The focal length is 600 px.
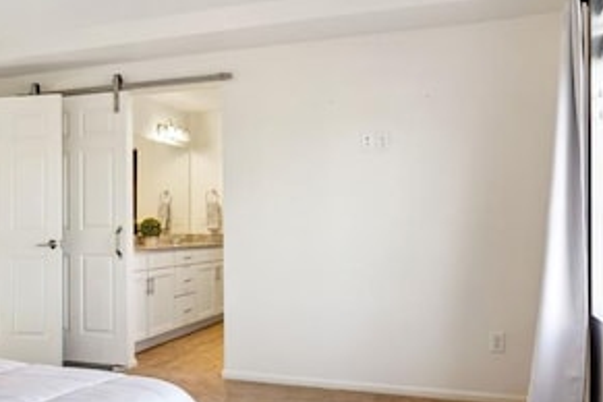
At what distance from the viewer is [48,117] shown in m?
4.34

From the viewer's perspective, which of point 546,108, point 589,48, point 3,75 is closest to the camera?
point 589,48

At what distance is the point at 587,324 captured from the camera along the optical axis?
10.1 feet

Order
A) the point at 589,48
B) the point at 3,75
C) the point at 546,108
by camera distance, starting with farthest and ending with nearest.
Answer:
the point at 3,75, the point at 546,108, the point at 589,48

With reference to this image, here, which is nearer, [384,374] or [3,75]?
[384,374]

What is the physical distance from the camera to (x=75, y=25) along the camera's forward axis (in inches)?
157

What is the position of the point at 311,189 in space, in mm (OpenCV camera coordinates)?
(42, -72, 4113)

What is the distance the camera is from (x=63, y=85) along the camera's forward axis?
4.59 meters

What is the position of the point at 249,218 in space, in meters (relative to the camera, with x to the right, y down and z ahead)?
(-0.39, 0.13, 4.22)

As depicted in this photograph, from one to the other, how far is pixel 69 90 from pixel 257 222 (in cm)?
187

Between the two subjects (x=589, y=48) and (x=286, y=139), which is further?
(x=286, y=139)

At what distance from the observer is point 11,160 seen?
4360 millimetres

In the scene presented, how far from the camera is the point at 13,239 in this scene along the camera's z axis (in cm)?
434

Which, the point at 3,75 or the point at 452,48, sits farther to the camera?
the point at 3,75

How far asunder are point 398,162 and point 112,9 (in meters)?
2.06

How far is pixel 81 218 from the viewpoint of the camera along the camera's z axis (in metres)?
4.47

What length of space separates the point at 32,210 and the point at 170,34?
1.71m

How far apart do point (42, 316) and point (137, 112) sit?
2616mm

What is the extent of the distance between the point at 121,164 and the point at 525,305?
9.40 feet

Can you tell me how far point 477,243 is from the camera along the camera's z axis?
3.89 meters

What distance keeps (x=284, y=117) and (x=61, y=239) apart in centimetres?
190

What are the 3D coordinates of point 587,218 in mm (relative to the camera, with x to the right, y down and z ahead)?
(1314, 90, 3094)

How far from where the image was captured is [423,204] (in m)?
3.96
